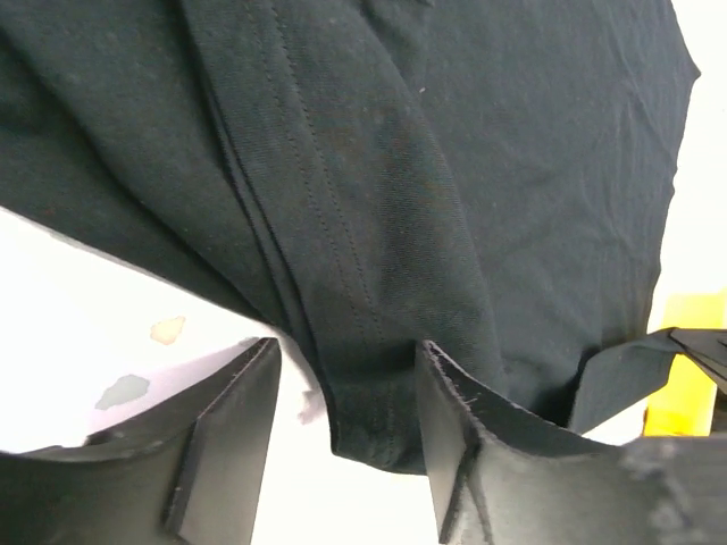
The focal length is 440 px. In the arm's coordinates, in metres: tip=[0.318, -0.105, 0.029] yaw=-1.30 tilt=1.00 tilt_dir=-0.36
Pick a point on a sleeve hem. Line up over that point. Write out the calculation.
Sleeve hem: at (375, 397)
Spot straight below the gripper: (341, 347)
Offset right in the picture ≈ 0.017 m
Offset up in the picture ≈ -0.022 m
Picture right, in the arm's axes = (cos(yaw), sin(yaw)) = (cos(-1.30), sin(-1.30)) = (0.267, -0.964)
Picture up, in the arm's axes = (-sin(yaw), cos(yaw)) = (0.964, 0.267)
Move = offset right × picture right + offset up × picture up = 0.017 × (0.267, -0.964) + (-0.022) × (0.964, 0.267) = (-0.017, -0.022) m
New position = tip + move = (0.318, -0.105) + (-0.017, -0.022) = (0.301, -0.127) m
Distance to move = √((-0.017)² + (-0.022)²) = 0.028 m
Lined up to begin with (within 0.02 m)? 0.028 ≥ 0.02, so no
